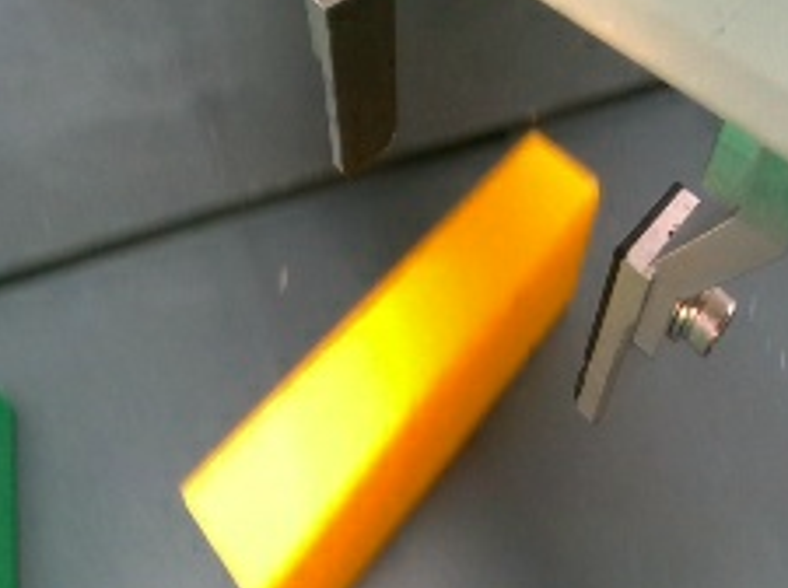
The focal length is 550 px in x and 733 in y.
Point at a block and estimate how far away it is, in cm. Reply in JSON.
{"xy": [309, 488], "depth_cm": 14.0}
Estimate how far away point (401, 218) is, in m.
0.25
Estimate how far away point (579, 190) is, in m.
0.19
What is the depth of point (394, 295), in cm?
16.9
